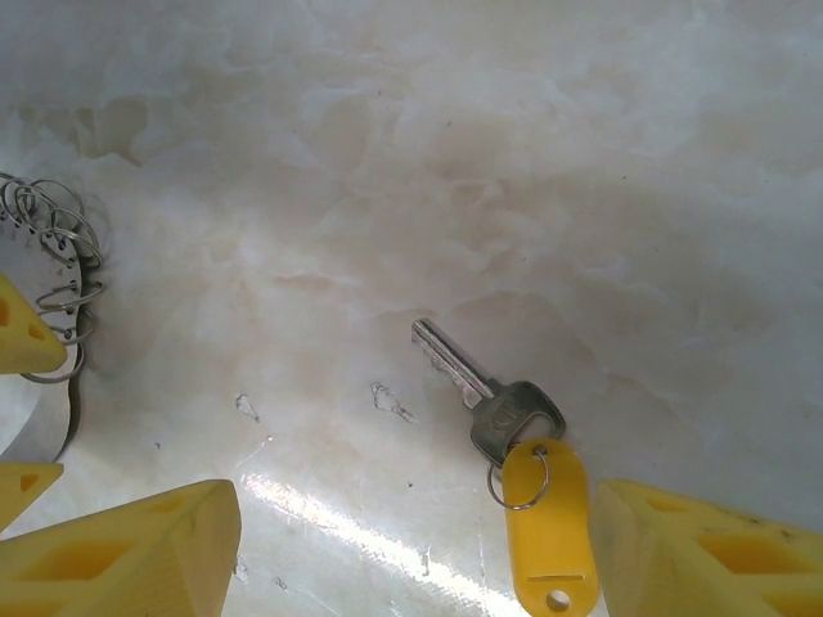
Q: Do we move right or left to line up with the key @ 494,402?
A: right
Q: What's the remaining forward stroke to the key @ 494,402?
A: 50mm
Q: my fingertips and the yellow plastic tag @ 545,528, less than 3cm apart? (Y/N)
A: N
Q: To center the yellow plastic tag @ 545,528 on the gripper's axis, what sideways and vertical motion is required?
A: 35mm right, then 37mm down
